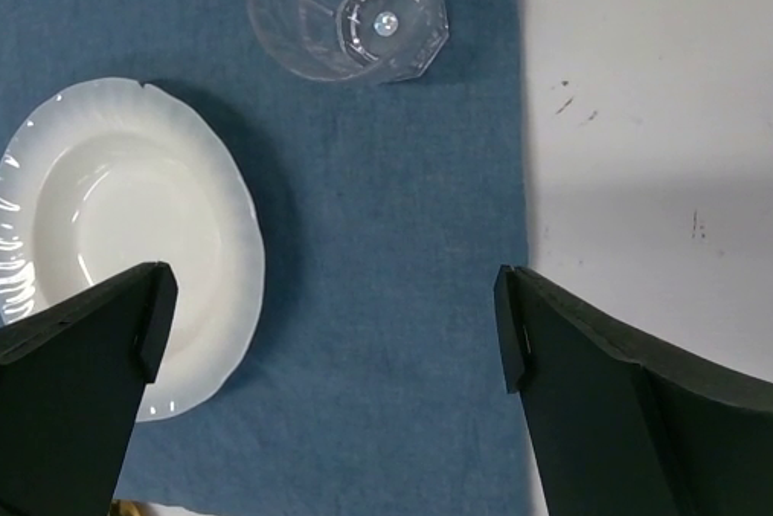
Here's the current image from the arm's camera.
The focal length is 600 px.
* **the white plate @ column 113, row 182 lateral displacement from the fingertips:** Left: 15.5 cm
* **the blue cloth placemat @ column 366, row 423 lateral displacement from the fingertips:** Right: 1.2 cm
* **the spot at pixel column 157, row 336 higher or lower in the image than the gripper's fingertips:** Lower
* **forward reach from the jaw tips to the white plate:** 18.2 cm
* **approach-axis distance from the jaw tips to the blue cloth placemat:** 4.5 cm
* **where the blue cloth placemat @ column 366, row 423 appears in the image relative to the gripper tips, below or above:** Below
